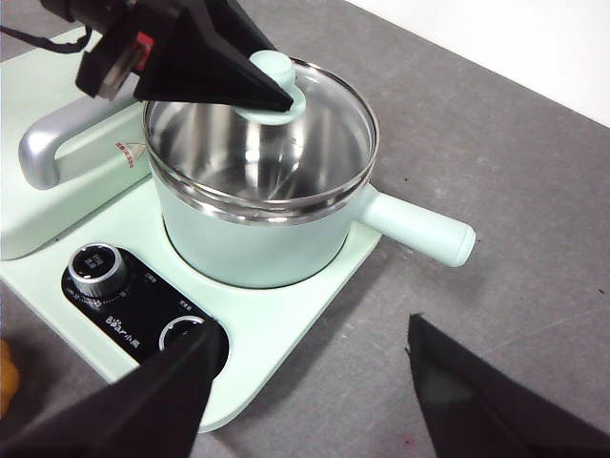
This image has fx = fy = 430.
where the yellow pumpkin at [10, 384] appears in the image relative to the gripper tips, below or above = below
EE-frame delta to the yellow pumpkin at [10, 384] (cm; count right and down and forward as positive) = (-20.1, +12.8, +12.4)
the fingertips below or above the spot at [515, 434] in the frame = above
